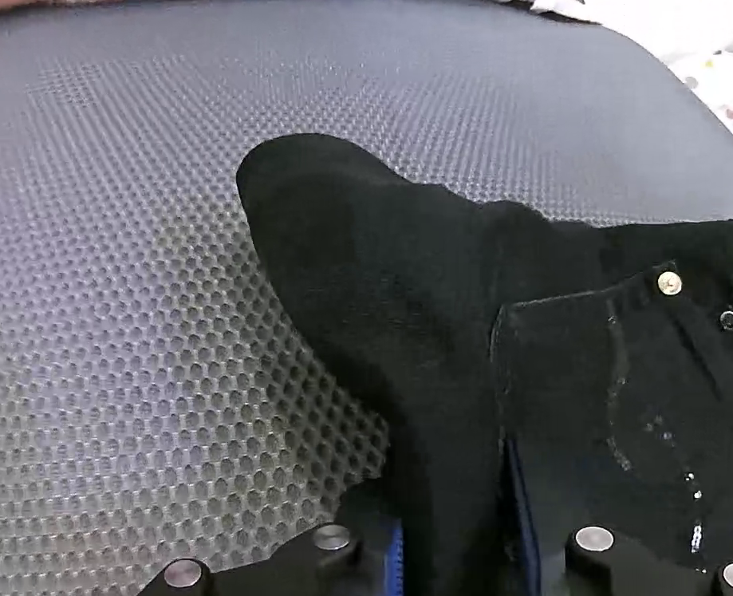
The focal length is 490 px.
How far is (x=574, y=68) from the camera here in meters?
0.384

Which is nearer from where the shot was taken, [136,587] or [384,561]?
[384,561]

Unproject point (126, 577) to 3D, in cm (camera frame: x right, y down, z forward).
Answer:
(-7.3, 7.8, 11.2)

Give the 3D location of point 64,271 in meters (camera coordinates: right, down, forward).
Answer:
(-0.118, -0.011, 0.163)

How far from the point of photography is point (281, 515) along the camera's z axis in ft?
0.438

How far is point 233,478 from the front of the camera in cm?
13.8

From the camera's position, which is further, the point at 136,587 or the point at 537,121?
the point at 537,121

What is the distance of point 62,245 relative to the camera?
0.170 metres

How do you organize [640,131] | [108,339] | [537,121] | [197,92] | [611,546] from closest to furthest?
[611,546] < [108,339] < [197,92] < [537,121] < [640,131]

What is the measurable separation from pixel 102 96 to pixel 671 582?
11.84 inches

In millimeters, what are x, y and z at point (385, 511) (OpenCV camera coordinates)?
(3, 44, 95)

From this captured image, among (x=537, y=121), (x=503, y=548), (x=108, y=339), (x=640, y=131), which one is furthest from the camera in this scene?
(x=640, y=131)

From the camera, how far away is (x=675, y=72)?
0.679 m

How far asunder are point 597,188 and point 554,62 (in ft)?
0.587

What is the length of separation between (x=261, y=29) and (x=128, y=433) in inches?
10.69

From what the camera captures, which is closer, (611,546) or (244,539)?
(611,546)

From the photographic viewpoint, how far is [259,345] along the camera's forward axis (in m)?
0.166

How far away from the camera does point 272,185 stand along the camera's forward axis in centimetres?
14.0

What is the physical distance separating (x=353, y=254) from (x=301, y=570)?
0.077 metres

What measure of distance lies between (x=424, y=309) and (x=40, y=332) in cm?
13.8

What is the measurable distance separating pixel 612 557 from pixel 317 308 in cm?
8.6

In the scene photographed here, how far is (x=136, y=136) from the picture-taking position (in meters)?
0.212

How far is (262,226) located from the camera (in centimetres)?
13.7
